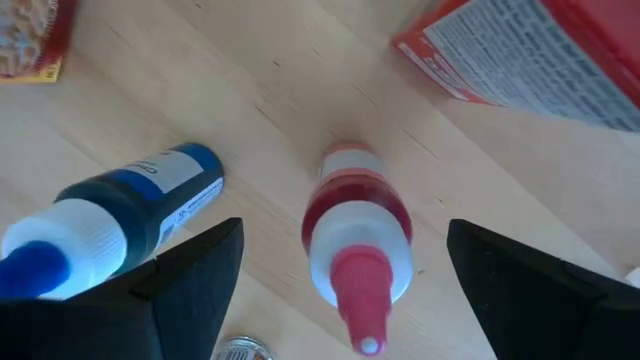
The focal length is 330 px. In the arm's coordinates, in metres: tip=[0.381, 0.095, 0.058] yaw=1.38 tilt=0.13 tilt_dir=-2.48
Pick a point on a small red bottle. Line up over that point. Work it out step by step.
Small red bottle: at (356, 230)
Spot straight below the gripper: (349, 233)
Error right in the picture ≈ 0.001 m
Error up in the picture ≈ 0.014 m
Picture right, in the arm's axes = (cos(yaw), sin(yaw)) = (cos(1.38), sin(1.38)) = (0.190, 0.982)
Picture up, in the arm's axes = (-sin(yaw), cos(yaw)) = (-0.982, 0.190)
Move = error right × picture right + error up × picture up = 0.001 × (0.190, 0.982) + 0.014 × (-0.982, 0.190) = (-0.014, 0.004) m
Target = tip + move = (0.381, 0.095) + (-0.014, 0.004) = (0.367, 0.099) m
Distance to move = √((-0.014)² + 0.004²) = 0.015 m
Already lined up (within 0.02 m)? 0.015 < 0.02, so yes
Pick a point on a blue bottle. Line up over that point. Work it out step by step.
Blue bottle: at (119, 216)
Spot straight below the gripper: (349, 233)
Error right in the picture ≈ -0.071 m
Error up in the picture ≈ 0.009 m
Picture right, in the arm's axes = (cos(yaw), sin(yaw)) = (cos(1.38), sin(1.38)) = (0.190, 0.982)
Picture up, in the arm's axes = (-sin(yaw), cos(yaw)) = (-0.982, 0.190)
Move = error right × picture right + error up × picture up = -0.071 × (0.190, 0.982) + 0.009 × (-0.982, 0.190) = (-0.022, -0.068) m
Target = tip + move = (0.381, 0.095) + (-0.022, -0.068) = (0.359, 0.027) m
Distance to move = √((-0.022)² + (-0.068)²) = 0.071 m
Already lined up (within 0.02 m)? 0.071 ≥ 0.02, so no
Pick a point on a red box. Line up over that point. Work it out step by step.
Red box: at (529, 50)
Spot straight below the gripper: (349, 233)
Error right in the picture ≈ 0.032 m
Error up in the picture ≈ 0.054 m
Picture right, in the arm's axes = (cos(yaw), sin(yaw)) = (cos(1.38), sin(1.38)) = (0.190, 0.982)
Picture up, in the arm's axes = (-sin(yaw), cos(yaw)) = (-0.982, 0.190)
Move = error right × picture right + error up × picture up = 0.032 × (0.190, 0.982) + 0.054 × (-0.982, 0.190) = (-0.047, 0.042) m
Target = tip + move = (0.381, 0.095) + (-0.047, 0.042) = (0.334, 0.137) m
Distance to move = √((-0.047)² + 0.042²) = 0.063 m
Already lined up (within 0.02 m)? 0.063 ≥ 0.02, so no
